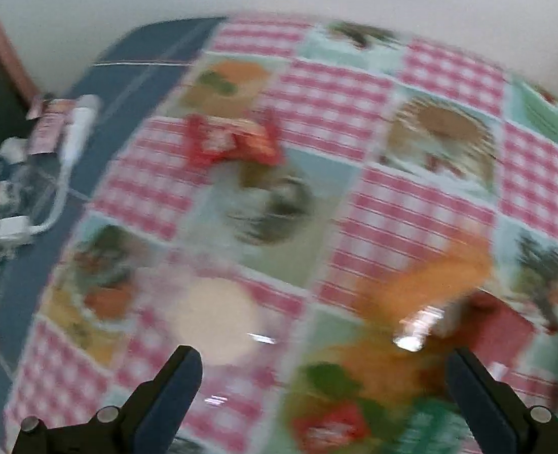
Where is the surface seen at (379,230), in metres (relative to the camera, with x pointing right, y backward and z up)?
(0.076, -0.226, -0.002)

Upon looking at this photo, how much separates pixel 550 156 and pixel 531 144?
26mm

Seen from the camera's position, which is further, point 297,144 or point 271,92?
point 271,92

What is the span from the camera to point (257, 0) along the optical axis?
397 millimetres

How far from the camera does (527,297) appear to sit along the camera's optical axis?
0.593 ft

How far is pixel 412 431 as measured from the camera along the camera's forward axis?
0.139m

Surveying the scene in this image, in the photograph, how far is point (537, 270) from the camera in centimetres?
18.8

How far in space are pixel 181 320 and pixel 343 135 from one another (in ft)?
0.679

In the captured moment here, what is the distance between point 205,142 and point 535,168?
31.1cm

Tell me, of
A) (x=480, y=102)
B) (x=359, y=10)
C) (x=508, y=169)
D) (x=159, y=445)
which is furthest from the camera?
(x=359, y=10)

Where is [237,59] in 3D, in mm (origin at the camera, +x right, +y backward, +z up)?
(-58, -351, 212)

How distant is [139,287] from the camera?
9.32 inches

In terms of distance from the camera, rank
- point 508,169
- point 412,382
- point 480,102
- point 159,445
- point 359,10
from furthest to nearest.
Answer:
point 359,10 > point 480,102 > point 508,169 > point 412,382 > point 159,445

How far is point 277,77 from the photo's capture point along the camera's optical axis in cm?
32.5

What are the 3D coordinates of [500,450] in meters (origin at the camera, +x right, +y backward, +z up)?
(0.058, -0.051, -0.059)

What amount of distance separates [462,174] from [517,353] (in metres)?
0.163

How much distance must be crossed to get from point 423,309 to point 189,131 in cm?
23.3

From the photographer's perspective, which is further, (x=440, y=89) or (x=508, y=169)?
(x=440, y=89)

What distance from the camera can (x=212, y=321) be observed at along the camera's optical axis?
0.180 meters

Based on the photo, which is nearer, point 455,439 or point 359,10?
point 455,439

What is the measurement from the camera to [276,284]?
22.0 centimetres

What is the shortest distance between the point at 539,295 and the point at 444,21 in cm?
34.0

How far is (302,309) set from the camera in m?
0.208
